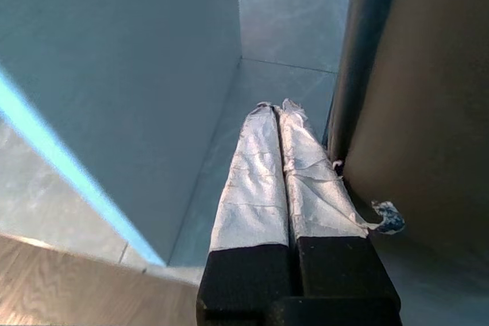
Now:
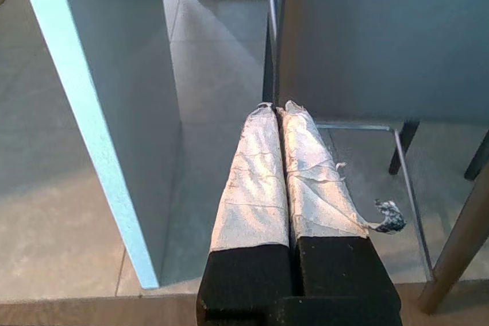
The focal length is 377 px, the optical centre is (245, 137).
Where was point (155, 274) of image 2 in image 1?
[159, 255]
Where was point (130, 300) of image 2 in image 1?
[132, 272]
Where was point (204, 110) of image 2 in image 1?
[273, 43]
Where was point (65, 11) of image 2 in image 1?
out of view
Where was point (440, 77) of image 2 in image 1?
out of view
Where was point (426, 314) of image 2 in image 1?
out of view
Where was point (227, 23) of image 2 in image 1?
out of view
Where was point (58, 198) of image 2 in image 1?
hidden
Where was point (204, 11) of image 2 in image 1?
out of view
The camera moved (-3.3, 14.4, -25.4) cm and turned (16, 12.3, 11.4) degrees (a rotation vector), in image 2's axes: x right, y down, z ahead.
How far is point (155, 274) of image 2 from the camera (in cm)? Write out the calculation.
Match in image 1: (159, 255)
Lens distortion: small
With the camera's turn undone = (159, 255) rotated by (-16, -12.3, -11.4) degrees = (91, 429)
Parallax in y = 429 - 274 = 155 px
Pixels from centre = 429 - 137 = 292 px
Depth = (focal length * move down - pixels from centre * move ahead) / parallax = (377 * 14.4 - 292 * (-25.4)) / 155 = (5428.8 - (-7416.8)) / 155 = 12845.6 / 155 = 82.9 cm
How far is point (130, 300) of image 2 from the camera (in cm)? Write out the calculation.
Match in image 1: (132, 272)
Lens distortion: small
With the camera's turn undone = (132, 272) rotated by (-16, -12.3, -11.4) degrees = (57, 466)
Parallax in y = 466 - 300 = 166 px
Pixels from centre = 466 - 137 = 329 px
Depth = (focal length * move down - pixels from centre * move ahead) / parallax = (377 * 14.4 - 329 * (-25.4)) / 166 = (5428.8 - (-8356.6)) / 166 = 13785.4 / 166 = 83.0 cm
